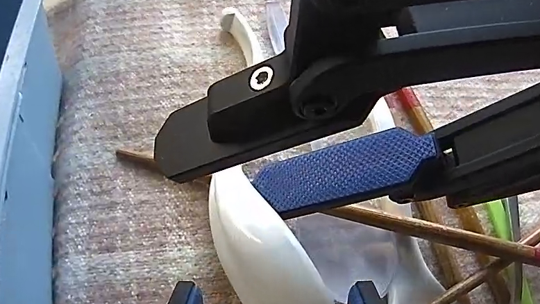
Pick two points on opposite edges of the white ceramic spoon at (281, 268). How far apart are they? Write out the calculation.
True span ≈ 2.4 cm
Opposite edges: (236, 294), (306, 254)
Span in the image = √((306 − 236)² + (294 − 254)²) = 81 px
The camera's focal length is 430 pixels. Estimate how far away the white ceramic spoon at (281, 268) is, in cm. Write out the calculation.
Depth = focal length × true span / span in the image = 430 × 2.4 / 81 = 12.7 cm
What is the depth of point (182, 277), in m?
0.149
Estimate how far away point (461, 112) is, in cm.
20.2
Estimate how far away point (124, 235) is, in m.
0.152
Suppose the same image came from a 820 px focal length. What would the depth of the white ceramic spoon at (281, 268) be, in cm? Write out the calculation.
Depth = focal length × true span / span in the image = 820 × 2.4 / 81 = 24.3 cm
